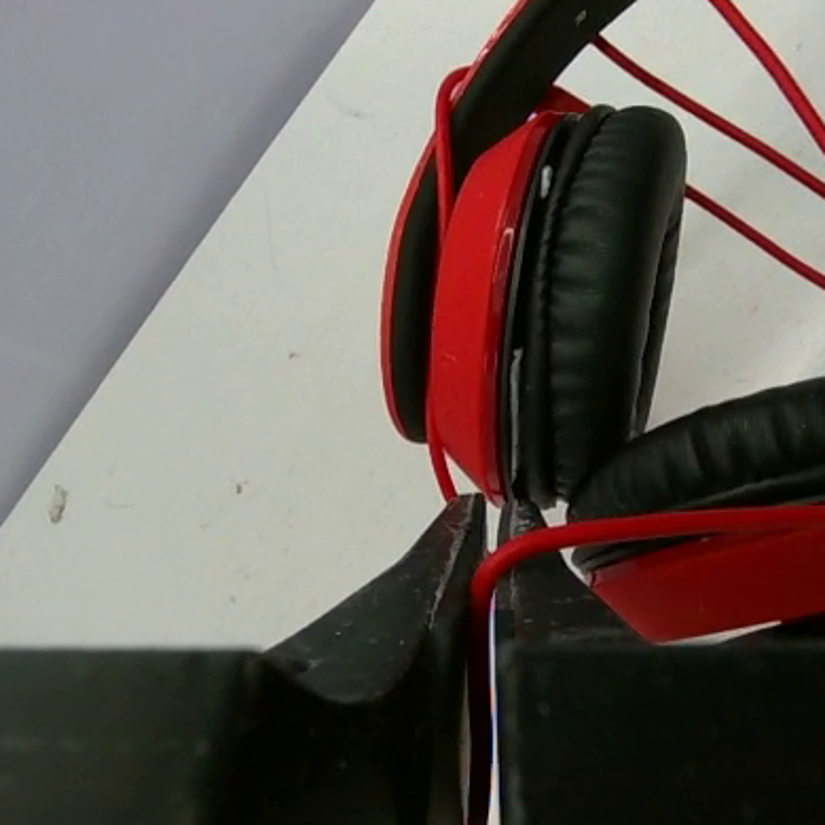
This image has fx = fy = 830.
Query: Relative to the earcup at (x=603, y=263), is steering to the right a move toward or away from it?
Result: toward
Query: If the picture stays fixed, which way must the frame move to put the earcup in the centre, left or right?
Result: right
